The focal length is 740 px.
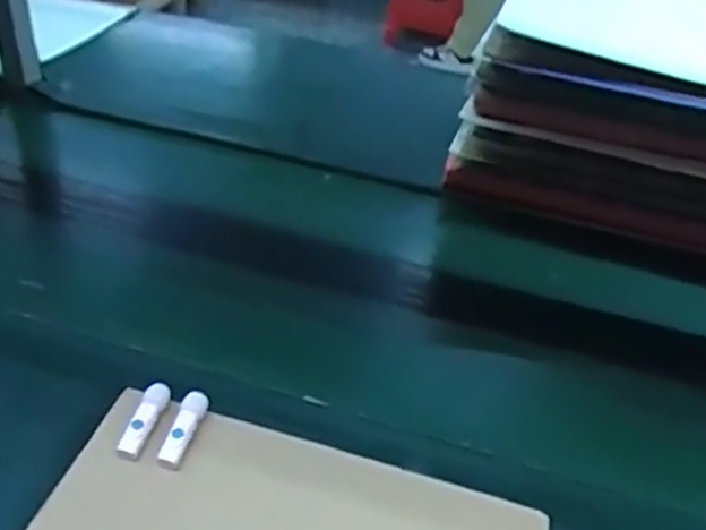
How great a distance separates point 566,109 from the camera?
860 mm

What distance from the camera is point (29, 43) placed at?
0.976 metres

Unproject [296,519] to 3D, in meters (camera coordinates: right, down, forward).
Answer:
(-0.040, 0.181, 0.528)

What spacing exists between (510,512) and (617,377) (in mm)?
297

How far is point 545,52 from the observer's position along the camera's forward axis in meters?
0.879

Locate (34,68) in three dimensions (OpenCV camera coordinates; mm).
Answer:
(-468, -288, 1073)

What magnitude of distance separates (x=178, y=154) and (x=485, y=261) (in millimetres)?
467

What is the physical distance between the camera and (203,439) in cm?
57.8

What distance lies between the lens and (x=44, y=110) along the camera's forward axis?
1051 mm

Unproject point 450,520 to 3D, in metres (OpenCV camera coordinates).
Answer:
(0.070, 0.182, 0.532)

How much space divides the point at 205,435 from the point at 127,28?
0.923 m

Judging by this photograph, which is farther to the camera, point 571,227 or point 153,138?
point 153,138

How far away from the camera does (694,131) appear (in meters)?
0.839

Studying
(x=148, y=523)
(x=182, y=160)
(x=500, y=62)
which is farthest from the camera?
(x=182, y=160)

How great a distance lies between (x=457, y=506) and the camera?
54.3 cm

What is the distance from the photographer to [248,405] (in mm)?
620

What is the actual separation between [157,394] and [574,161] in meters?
0.573

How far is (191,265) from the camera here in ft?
2.691

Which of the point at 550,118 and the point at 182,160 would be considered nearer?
the point at 550,118

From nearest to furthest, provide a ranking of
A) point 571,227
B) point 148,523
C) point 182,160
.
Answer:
point 148,523, point 571,227, point 182,160

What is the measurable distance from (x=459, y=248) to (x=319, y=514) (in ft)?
1.642

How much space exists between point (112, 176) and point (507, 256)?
585 millimetres
